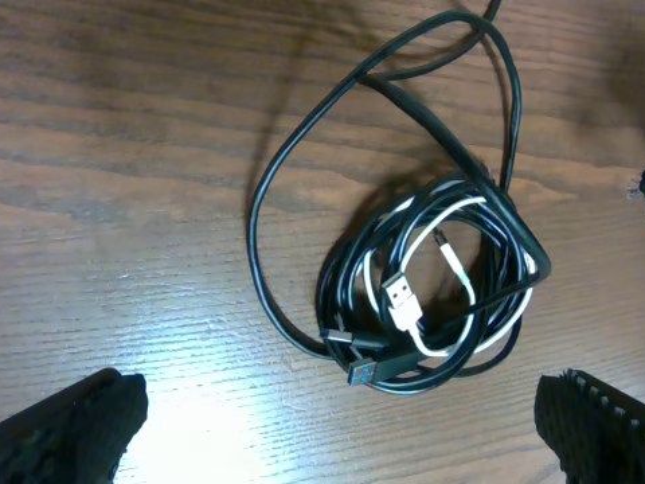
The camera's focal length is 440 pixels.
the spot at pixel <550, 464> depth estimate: 0.304 meters.
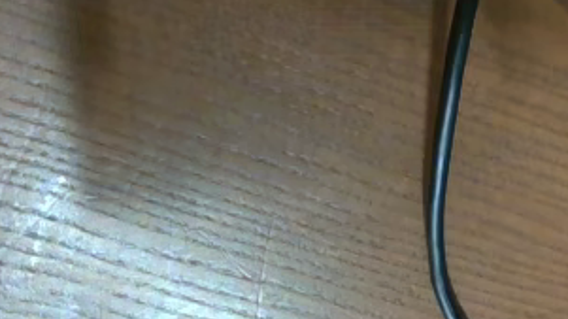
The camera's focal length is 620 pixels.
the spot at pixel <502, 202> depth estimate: 0.161 meters.
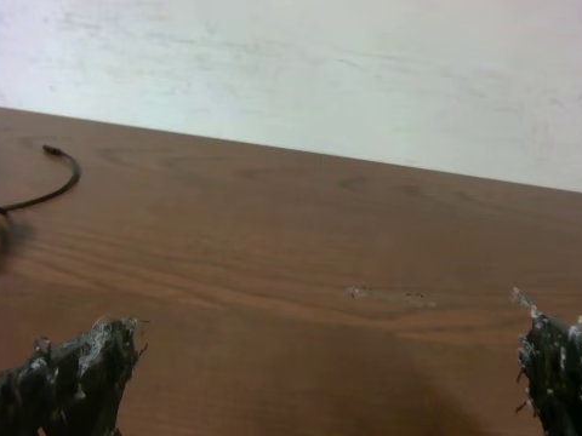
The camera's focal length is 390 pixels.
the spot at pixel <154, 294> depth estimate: 0.332 meters.
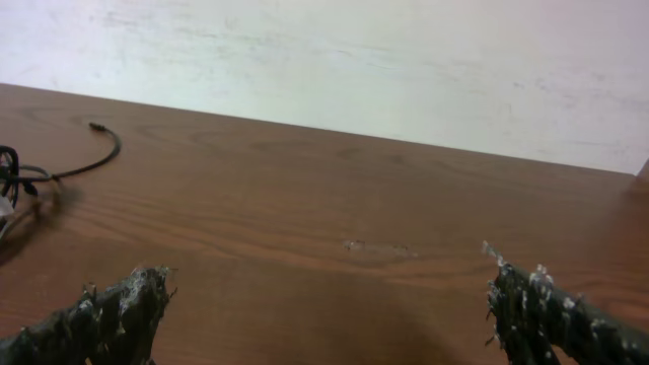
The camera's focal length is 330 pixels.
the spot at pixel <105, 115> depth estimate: 0.551 meters.
